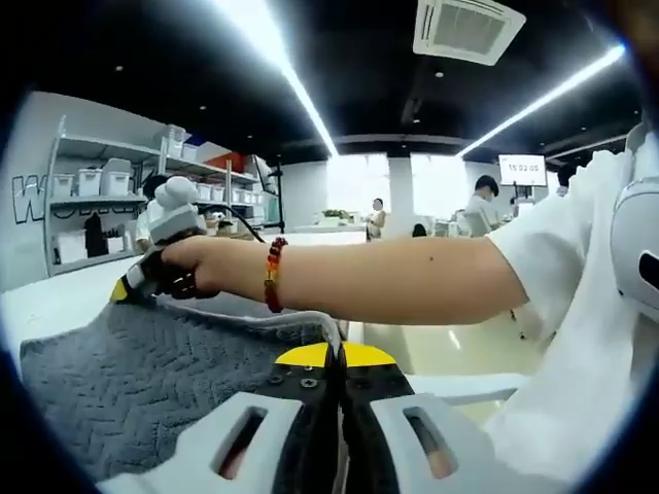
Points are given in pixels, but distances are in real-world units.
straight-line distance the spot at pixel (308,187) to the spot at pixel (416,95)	3.87m.
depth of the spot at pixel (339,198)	5.80m.
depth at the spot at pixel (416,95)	2.56m.
